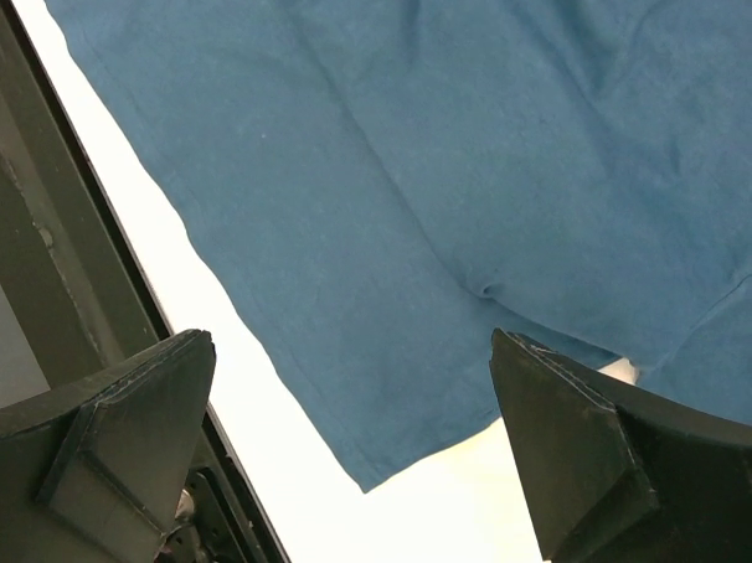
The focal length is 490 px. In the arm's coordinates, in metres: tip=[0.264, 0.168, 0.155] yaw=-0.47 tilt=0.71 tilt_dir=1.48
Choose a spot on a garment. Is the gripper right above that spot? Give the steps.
Garment: at (411, 160)
Spot straight below the gripper: (423, 243)
Gap right in the image ≈ -0.008 m
Gap up in the image ≈ 0.049 m
Image right, in the arm's axes = (cos(yaw), sin(yaw)) = (cos(-0.47), sin(-0.47)) = (0.892, -0.453)
Image up, in the arm's axes = (-sin(yaw), cos(yaw)) = (0.453, 0.892)
Move = gap right · image right + gap up · image up = -0.008 · (0.892, -0.453) + 0.049 · (0.453, 0.892) = (0.015, 0.047) m
New position = tip + move = (0.264, 0.168) + (0.015, 0.047) = (0.279, 0.215) m
Distance to move = √(0.015² + 0.047²) = 0.049 m
Lined up (within 0.02 m)? 0.049 ≥ 0.02, so no
